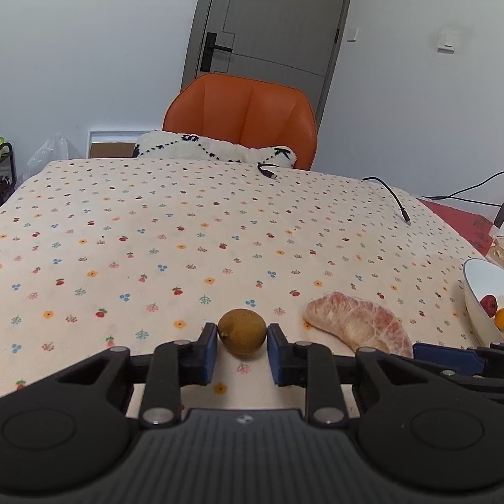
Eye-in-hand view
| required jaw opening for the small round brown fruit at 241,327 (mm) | 25 |
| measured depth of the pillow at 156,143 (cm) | 77 |
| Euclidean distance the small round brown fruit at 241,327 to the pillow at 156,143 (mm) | 762 |
